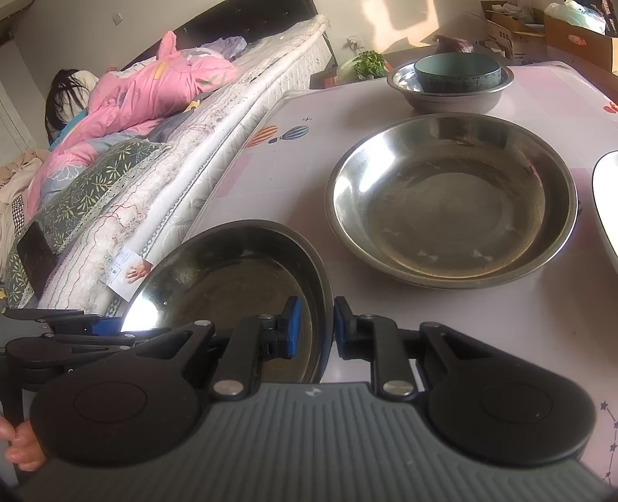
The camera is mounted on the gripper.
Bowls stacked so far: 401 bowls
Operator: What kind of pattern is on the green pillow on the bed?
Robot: A leafy pattern
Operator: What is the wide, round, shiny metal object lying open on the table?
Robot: A steel bowl
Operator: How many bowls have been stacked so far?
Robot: 401 bowls
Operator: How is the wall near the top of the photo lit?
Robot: A patch of bright, warm light falls on part of the wall.
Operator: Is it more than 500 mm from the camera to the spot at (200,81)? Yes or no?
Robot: Yes.
